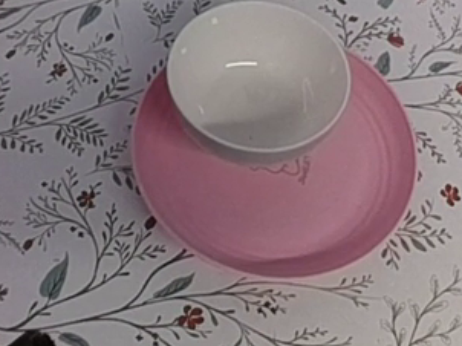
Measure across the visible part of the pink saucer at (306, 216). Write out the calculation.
Actual size ≈ 19.0 cm
Opposite edges: (139, 182), (415, 158)
Size in pixels = √((415 - 139)² + (182 - 158)²) = 277 px
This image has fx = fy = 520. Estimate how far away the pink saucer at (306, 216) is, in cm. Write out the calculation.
Distance = focal length × actual size / size in pixels = 520 × 19.0 / 277 = 35.7 cm
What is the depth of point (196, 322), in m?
0.30
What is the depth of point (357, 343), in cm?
30.6
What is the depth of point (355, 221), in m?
0.35
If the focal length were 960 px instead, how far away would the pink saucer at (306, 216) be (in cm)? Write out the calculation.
Distance = focal length × actual size / size in pixels = 960 × 19.0 / 277 = 65.8 cm
